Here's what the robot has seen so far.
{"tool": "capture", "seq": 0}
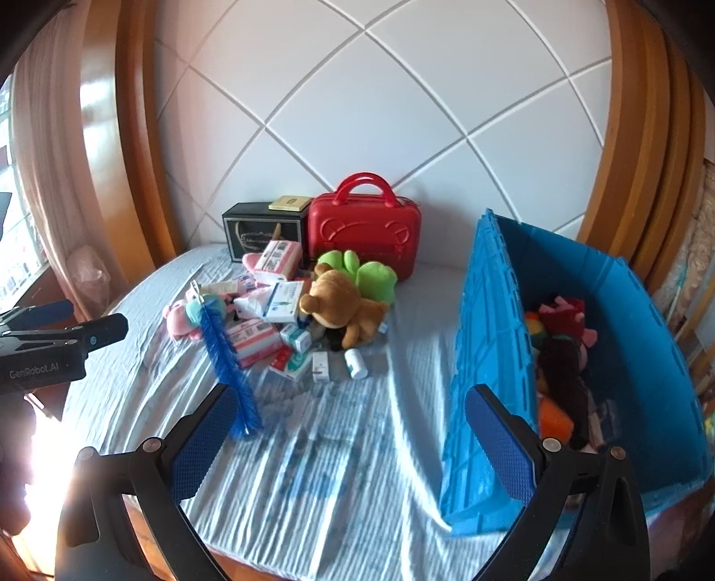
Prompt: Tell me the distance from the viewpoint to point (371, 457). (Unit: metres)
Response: 0.419m

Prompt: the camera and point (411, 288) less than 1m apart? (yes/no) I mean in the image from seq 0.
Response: yes

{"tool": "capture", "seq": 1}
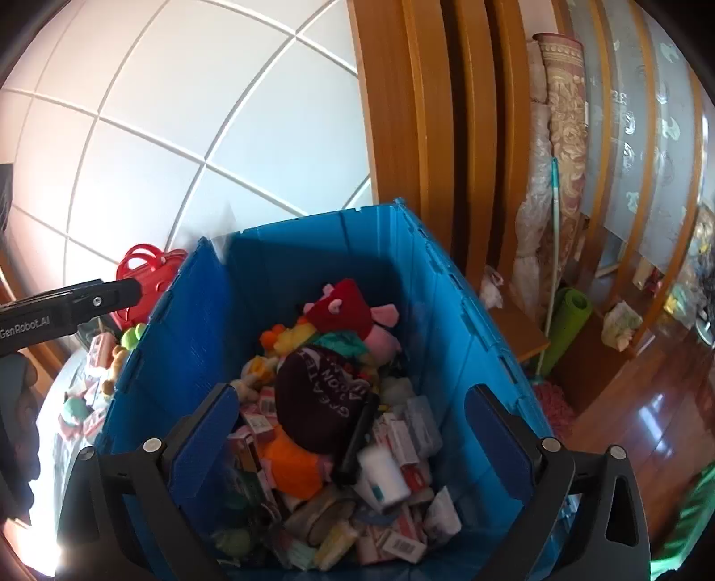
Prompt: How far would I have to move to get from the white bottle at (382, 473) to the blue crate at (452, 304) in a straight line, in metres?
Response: 0.222m

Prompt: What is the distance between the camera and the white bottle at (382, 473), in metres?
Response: 0.293m

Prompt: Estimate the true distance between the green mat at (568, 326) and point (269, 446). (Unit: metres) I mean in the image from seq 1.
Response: 1.185m

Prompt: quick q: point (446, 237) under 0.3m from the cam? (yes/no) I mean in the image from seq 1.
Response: no

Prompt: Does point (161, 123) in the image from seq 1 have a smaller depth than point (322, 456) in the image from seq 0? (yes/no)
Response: no

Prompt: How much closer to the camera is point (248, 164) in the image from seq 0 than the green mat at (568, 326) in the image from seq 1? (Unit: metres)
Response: 0.143m

